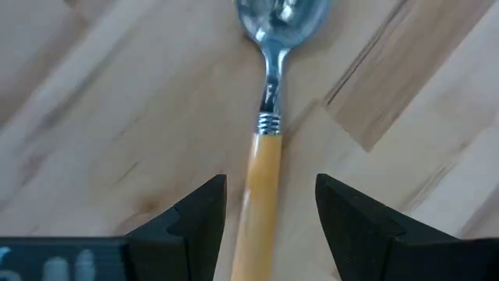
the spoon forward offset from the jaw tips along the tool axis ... 21 mm
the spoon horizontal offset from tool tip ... Right: 3 mm
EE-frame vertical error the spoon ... Up: 67 mm
